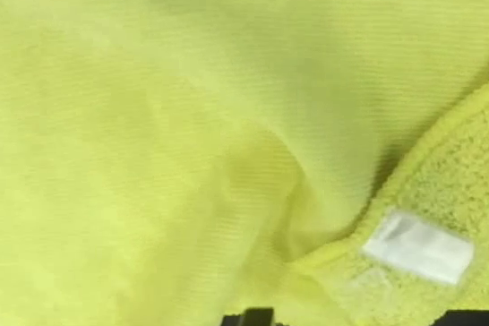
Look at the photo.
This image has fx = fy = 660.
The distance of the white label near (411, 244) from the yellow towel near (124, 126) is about 10.2 cm.
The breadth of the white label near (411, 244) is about 1.8 cm.
